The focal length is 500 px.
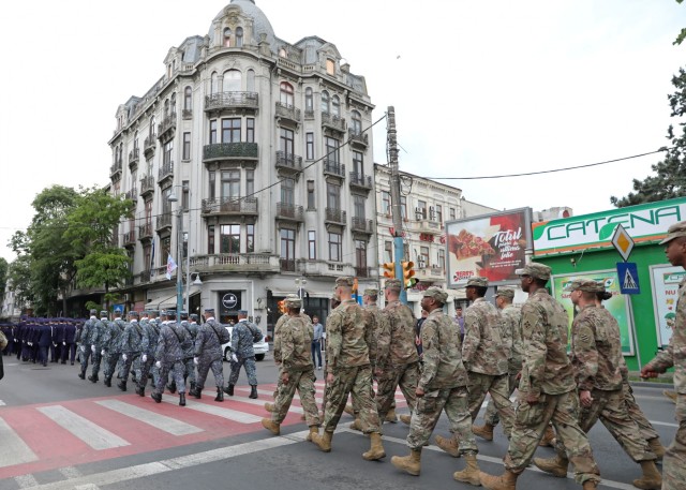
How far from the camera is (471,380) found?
20.1 ft

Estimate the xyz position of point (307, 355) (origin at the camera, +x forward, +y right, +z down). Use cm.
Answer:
(711, -51, 157)

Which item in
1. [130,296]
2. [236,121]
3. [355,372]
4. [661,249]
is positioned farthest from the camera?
[130,296]

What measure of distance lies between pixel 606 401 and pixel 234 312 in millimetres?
26895

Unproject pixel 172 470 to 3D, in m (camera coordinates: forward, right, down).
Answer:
(5.50, -1.87, 2.47)

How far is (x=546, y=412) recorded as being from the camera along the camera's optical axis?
15.3 feet

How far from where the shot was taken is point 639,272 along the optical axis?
43.9 feet

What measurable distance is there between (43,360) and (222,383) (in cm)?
1335

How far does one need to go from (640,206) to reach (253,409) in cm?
1140

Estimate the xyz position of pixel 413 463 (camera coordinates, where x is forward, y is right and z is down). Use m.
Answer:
(5.20, 0.73, 2.27)

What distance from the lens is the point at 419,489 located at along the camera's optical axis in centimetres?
477

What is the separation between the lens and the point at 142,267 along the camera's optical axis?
38125 millimetres

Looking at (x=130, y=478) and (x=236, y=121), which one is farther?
(x=236, y=121)

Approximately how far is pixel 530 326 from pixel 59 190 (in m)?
46.9

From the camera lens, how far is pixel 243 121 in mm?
32281

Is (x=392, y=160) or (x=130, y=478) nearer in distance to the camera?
(x=130, y=478)

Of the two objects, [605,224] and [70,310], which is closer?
[605,224]

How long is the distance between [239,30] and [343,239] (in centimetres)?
1572

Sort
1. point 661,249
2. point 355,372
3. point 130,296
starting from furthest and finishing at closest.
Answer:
point 130,296 > point 661,249 > point 355,372

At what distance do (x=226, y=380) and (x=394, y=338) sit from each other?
8.24 m

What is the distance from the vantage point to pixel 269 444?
654 cm

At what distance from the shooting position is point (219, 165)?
105 feet

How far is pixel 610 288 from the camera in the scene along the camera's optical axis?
14.0 metres
